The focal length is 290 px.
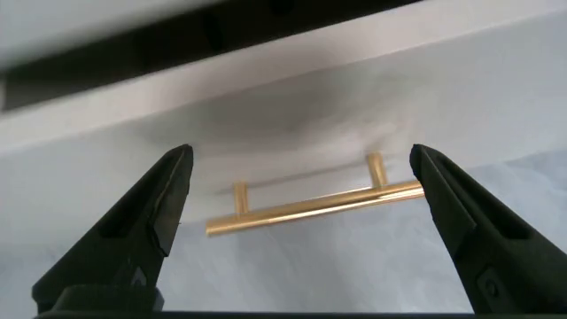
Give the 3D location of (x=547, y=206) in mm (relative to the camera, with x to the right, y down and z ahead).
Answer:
(523, 93, 558)

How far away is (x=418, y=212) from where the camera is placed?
1.939ft

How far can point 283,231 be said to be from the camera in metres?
0.652

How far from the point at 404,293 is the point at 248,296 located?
1.088 feet

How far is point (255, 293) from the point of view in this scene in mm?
642

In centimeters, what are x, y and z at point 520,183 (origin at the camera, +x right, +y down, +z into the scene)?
(47.7, 5.1, 56.8)

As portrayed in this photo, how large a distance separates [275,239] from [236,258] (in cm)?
10.4

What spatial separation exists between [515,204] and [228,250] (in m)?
0.611

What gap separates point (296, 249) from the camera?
636 millimetres

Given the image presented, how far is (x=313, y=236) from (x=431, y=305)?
0.267 m

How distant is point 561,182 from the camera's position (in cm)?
55.6

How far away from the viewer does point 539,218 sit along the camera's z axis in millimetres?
558

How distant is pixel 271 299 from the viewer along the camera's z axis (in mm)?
632

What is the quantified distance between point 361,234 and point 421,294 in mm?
164

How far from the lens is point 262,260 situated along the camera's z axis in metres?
0.650

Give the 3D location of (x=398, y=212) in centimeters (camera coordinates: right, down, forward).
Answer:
(24.3, 11.2, 59.8)

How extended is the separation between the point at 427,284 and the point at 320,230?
237mm

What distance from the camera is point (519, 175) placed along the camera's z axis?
0.568 meters
